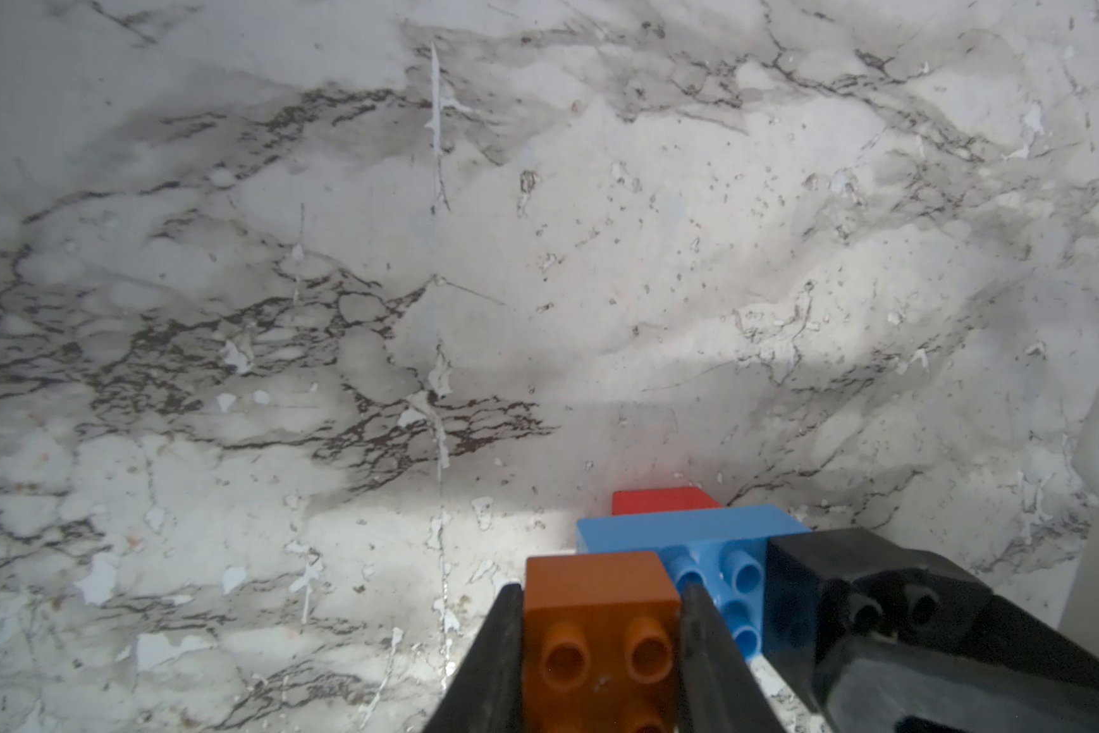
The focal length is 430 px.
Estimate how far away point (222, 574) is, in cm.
12.2
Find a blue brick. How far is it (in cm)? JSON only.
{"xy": [708, 544], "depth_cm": 11.2}
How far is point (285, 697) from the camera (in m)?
0.126
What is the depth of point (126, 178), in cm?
11.5
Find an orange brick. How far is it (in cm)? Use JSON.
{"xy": [602, 602], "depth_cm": 8.0}
